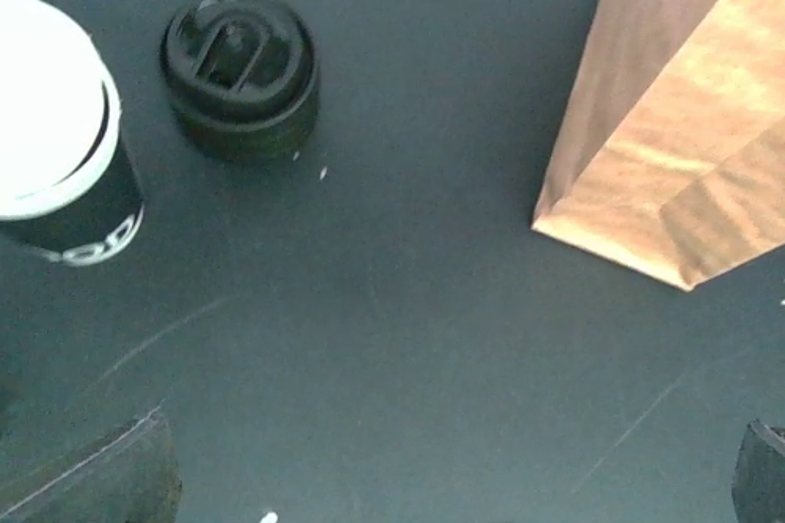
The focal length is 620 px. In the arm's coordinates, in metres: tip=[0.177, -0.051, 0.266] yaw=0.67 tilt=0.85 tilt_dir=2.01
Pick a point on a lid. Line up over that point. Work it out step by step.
Lid: pixel (24, 65)
Spot straight below the gripper: (337, 474)
Error right in the picture: about -0.142 m
Error up in the picture: about 0.146 m
Picture right, in the arm's axes = (cos(yaw), sin(yaw)) = (cos(0.67), sin(0.67)) = (0.784, 0.621)
Picture up, in the arm's axes = (-sin(yaw), cos(yaw)) = (-0.621, 0.784)
Move = error right * picture right + error up * picture up = -0.142 * (0.784, 0.621) + 0.146 * (-0.621, 0.784) = (-0.202, 0.026) m
New position = tip + move = (0.177, -0.051) + (-0.202, 0.026) = (-0.025, -0.025) m
Distance to move = sqrt((-0.202)^2 + 0.026^2) = 0.204 m
Lined up already (within 0.02 m)? 0.204 >= 0.02, so no
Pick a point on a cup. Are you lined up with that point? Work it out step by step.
Cup: pixel (41, 171)
Spot straight below the gripper: (337, 474)
Error right in the picture: about -0.130 m
Error up in the picture: about 0.105 m
Picture right, in the arm's axes = (cos(yaw), sin(yaw)) = (cos(0.67), sin(0.67)) = (0.784, 0.621)
Picture up, in the arm's axes = (-sin(yaw), cos(yaw)) = (-0.621, 0.784)
Move = error right * picture right + error up * picture up = -0.130 * (0.784, 0.621) + 0.105 * (-0.621, 0.784) = (-0.167, 0.002) m
New position = tip + move = (0.177, -0.051) + (-0.167, 0.002) = (0.010, -0.049) m
Distance to move = sqrt((-0.167)^2 + 0.002^2) = 0.167 m
Lined up (within 0.02 m)? 0.167 >= 0.02, so no
